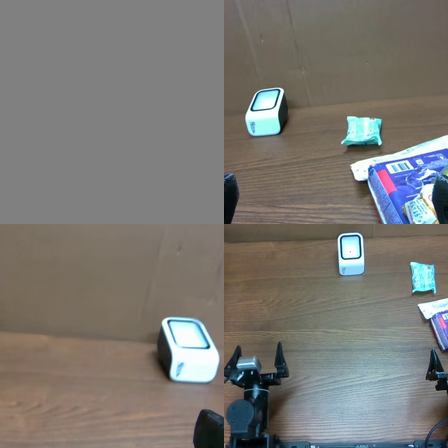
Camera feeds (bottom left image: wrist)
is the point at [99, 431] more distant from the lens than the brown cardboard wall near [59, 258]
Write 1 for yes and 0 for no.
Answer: 0
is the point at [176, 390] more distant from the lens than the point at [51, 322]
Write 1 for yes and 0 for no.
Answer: 0
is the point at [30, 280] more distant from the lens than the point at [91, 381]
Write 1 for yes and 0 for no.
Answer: 1
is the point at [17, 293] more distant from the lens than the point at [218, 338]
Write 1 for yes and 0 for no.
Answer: 0
